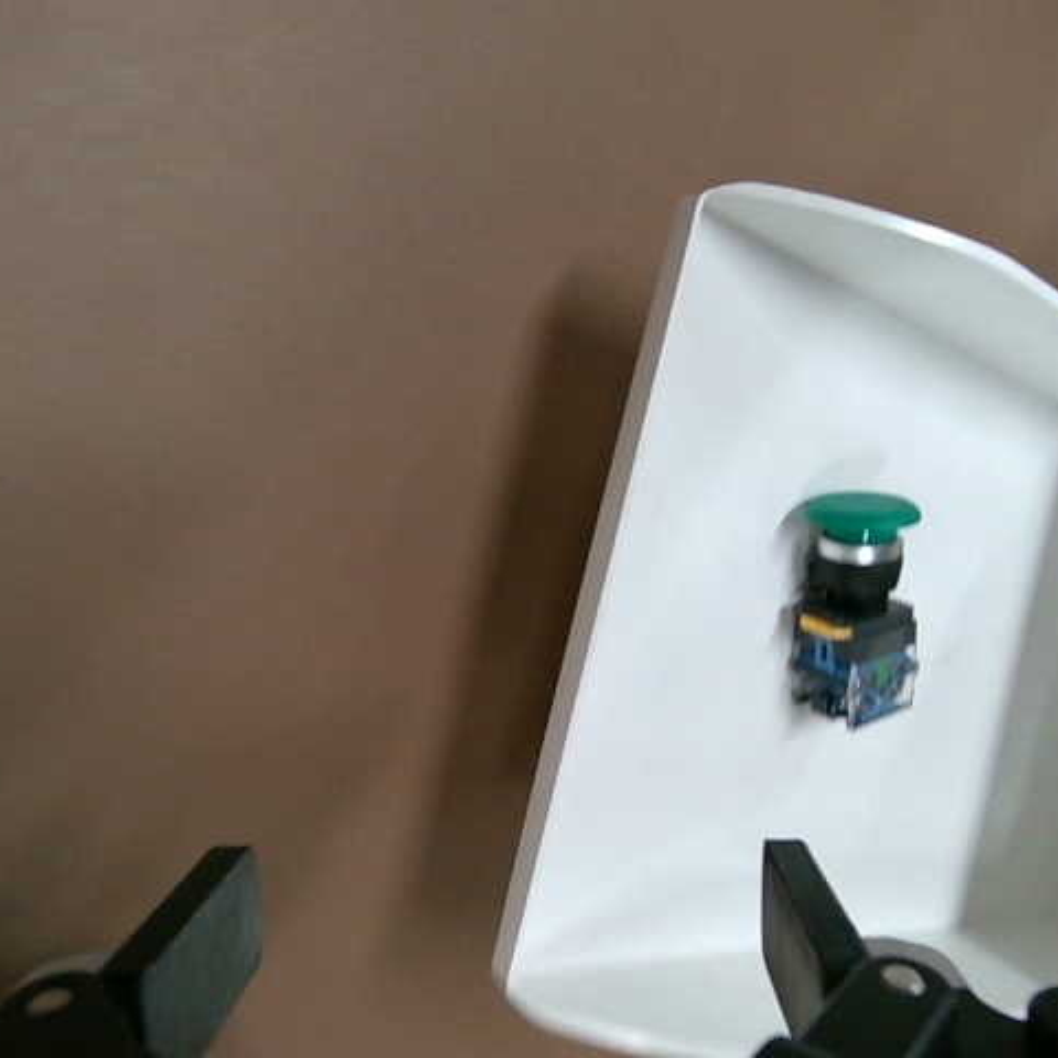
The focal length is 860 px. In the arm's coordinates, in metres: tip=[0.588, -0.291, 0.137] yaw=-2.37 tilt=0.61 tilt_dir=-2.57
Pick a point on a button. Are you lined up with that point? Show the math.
Button: pixel (862, 607)
Going straight down, the gripper lands at: (282, 650)
Gap right in the picture ≈ 0.175 m
Gap up in the picture ≈ 0.007 m
Picture right, in the arm's axes = (cos(yaw), sin(yaw)) = (cos(-2.37), sin(-2.37)) = (-0.717, -0.697)
Picture up, in the arm's axes = (-sin(yaw), cos(yaw)) = (0.697, -0.717)
Move = gap right × picture right + gap up × picture up = 0.175 × (-0.717, -0.697) + 0.007 × (0.697, -0.717) = (-0.121, -0.127) m
Target = tip + move = (0.588, -0.291) + (-0.121, -0.127) = (0.467, -0.418) m
Length of the move = √((-0.121)² + (-0.127)²) = 0.175 m
Lined up (within 0.02 m)? 0.175 ≥ 0.02, so no
